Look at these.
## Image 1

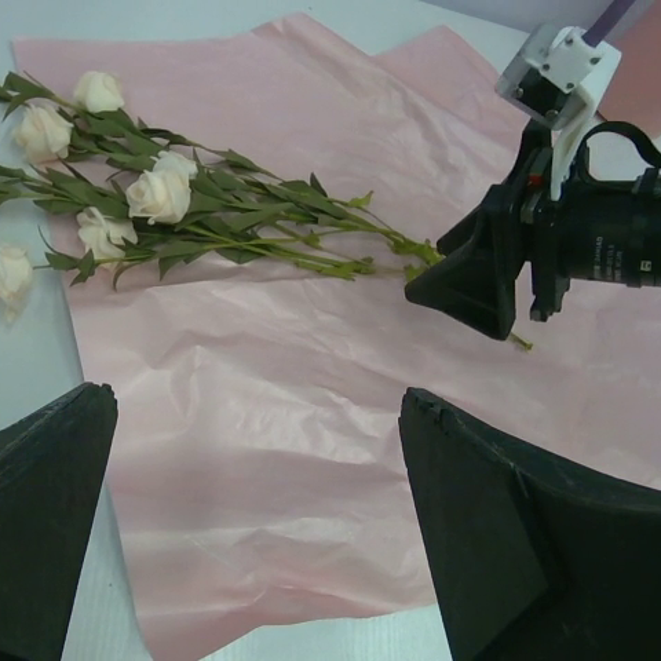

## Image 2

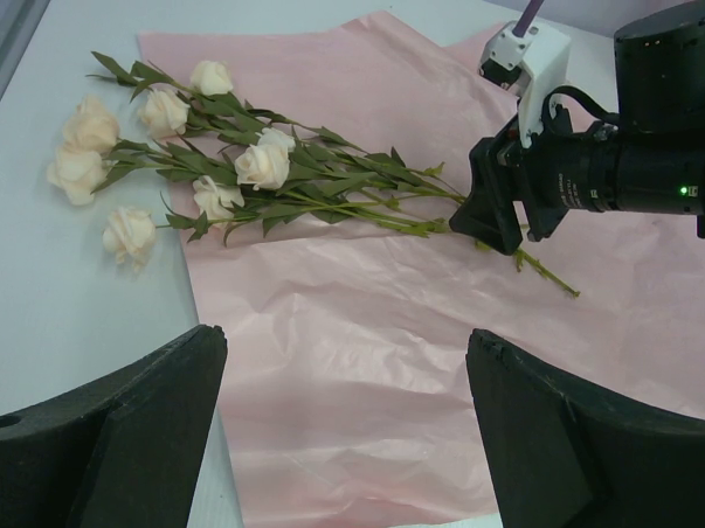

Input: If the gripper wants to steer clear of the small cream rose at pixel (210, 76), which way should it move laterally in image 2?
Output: right
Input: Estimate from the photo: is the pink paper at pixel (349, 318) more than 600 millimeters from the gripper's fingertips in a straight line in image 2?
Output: no
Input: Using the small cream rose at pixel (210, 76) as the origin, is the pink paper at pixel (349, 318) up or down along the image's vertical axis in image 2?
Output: down
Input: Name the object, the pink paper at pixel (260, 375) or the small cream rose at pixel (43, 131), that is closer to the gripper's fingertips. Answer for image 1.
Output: the pink paper
